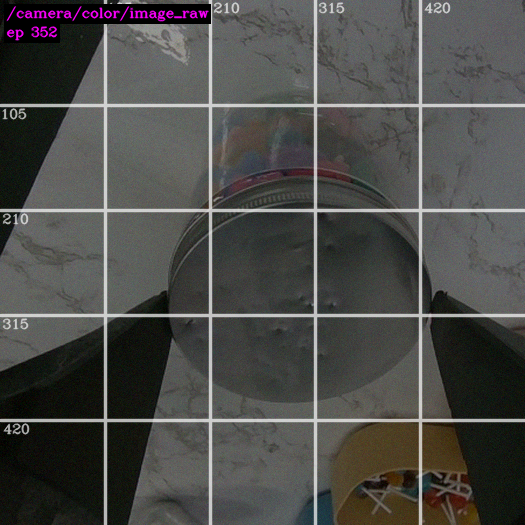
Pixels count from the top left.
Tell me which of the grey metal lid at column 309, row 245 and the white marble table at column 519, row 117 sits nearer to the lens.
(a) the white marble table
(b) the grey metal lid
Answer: (b) the grey metal lid
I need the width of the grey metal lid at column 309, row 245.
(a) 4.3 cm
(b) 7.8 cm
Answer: (b) 7.8 cm
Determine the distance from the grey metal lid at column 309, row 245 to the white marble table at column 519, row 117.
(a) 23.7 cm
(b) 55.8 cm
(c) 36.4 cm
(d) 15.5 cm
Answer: (d) 15.5 cm
